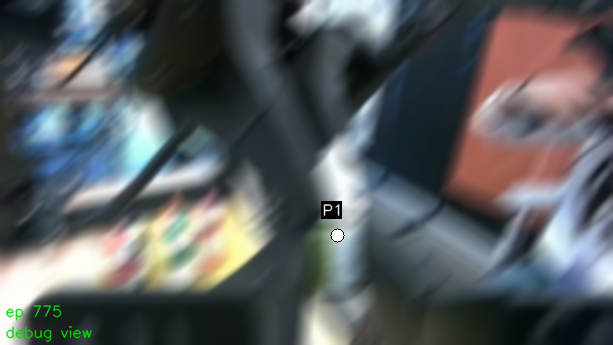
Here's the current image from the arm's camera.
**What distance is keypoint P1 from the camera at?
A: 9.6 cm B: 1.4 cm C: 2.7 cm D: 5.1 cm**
A: 9.6 cm

